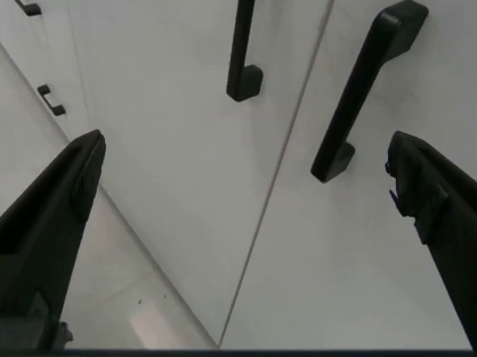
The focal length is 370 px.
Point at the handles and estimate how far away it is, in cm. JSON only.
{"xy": [362, 90], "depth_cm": 15.4}
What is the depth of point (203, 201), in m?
0.40
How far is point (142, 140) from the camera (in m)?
0.47
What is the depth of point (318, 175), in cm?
19.7
